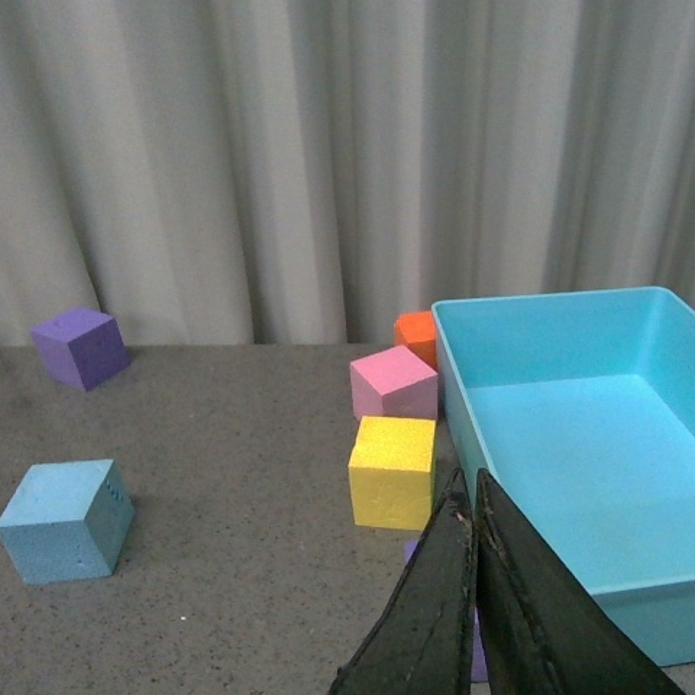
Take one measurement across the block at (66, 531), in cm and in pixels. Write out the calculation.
True size ≈ 8.3 cm
Edges: (58, 463), (72, 579)
Size in the image = √((72 - 58)² + (579 - 463)²) = 117 px
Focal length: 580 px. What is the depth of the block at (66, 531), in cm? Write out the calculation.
Depth = focal length × true size / size in the image = 580 × 8.3 / 117 = 41.1 cm
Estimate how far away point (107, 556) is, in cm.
40.5
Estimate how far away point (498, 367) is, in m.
0.592
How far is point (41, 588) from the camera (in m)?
0.401
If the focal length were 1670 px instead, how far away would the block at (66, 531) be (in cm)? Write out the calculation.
Depth = focal length × true size / size in the image = 1670 × 8.3 / 117 = 118.5 cm
